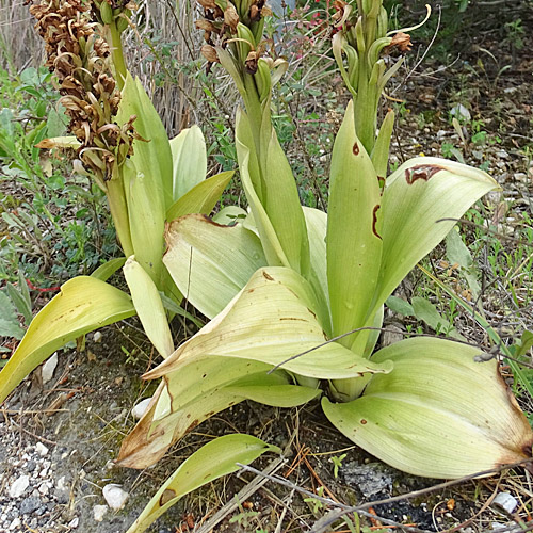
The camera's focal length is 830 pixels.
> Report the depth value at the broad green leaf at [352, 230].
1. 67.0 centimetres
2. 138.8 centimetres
1.
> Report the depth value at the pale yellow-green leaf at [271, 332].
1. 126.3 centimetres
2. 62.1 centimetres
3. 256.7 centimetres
2.
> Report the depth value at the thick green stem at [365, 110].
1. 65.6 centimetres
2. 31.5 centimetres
1.
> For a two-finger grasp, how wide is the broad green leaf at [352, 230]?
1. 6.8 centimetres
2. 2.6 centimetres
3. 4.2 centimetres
3.
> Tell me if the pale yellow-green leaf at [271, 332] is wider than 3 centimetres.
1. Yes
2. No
1.
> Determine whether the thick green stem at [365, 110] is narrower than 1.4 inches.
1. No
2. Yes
2.
